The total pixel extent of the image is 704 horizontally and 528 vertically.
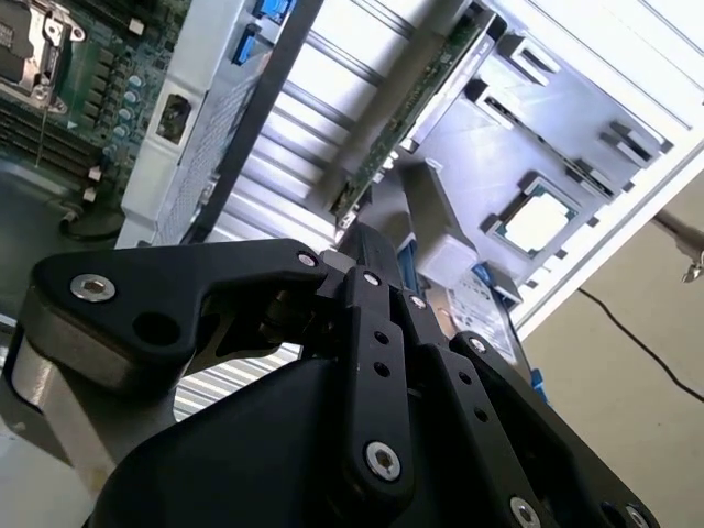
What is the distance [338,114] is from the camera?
1.121ft

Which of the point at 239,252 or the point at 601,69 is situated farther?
the point at 601,69

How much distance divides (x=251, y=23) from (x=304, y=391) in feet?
0.541

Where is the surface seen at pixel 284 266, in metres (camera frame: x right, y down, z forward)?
(-0.016, 0.001, 0.104)

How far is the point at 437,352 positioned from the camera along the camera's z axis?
3.85 inches

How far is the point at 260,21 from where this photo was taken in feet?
0.949

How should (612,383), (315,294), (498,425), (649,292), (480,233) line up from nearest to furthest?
(498,425) < (315,294) < (480,233) < (649,292) < (612,383)

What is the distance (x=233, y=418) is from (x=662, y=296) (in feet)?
5.673

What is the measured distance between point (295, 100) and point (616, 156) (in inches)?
10.31

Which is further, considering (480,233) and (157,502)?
(480,233)

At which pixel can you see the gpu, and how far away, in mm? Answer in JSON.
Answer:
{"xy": [409, 120], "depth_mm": 270}

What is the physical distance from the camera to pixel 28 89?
307 millimetres

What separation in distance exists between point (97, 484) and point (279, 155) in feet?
1.058

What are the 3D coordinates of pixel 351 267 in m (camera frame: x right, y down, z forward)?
(0.000, 0.001, 0.122)

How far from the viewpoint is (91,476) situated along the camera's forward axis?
61 millimetres

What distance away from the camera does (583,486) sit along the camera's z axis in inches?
3.15

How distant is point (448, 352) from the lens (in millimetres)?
100

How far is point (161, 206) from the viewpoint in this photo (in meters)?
0.197
